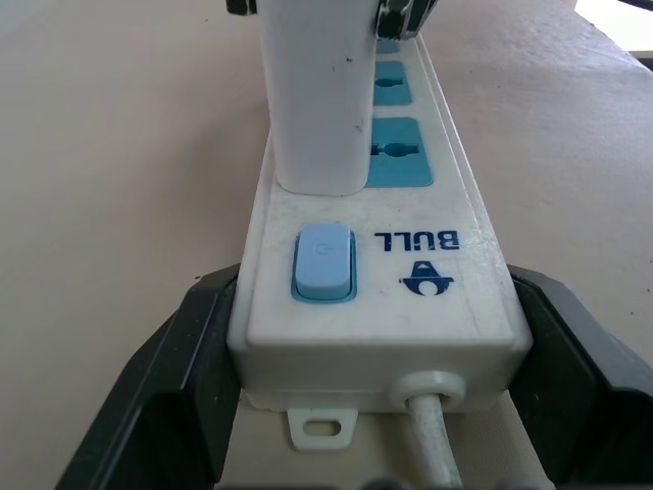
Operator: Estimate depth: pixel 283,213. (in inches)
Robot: 3.8 inches
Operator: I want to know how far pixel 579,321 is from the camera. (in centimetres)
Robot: 6.8 centimetres
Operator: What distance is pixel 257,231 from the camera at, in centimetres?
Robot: 9.5 centimetres
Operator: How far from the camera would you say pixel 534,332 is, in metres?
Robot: 0.075 metres
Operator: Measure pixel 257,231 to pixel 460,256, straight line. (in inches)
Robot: 1.8 inches
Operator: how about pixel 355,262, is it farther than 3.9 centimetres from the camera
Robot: Yep
